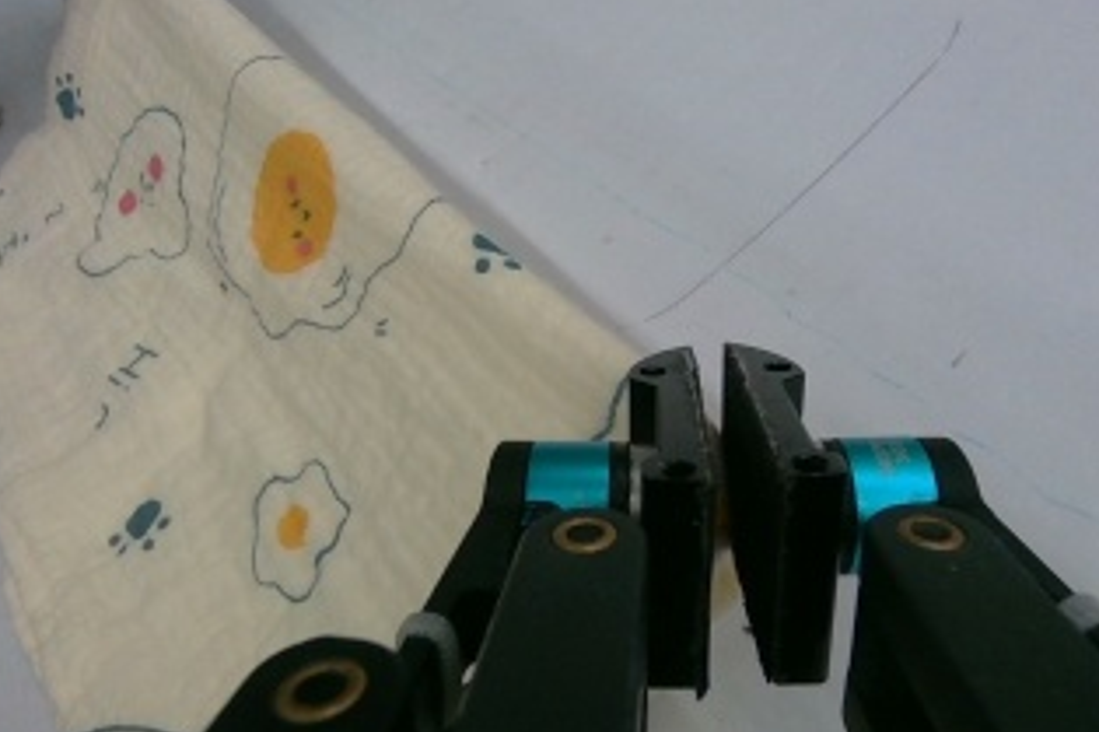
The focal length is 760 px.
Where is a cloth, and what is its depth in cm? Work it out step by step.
Pixel: (250, 344)
Opposite edges: (8, 582), (388, 142)
Size in pixels = √((388 − 8)² + (582 − 142)²) = 581 px
Real size ≈ 14.6 cm
Depth = focal length × real size ÷ size in pixels = 760 × 14.6 ÷ 581 = 19.1 cm
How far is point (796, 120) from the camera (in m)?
0.195
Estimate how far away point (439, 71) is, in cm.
24.4
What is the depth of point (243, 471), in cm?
18.5
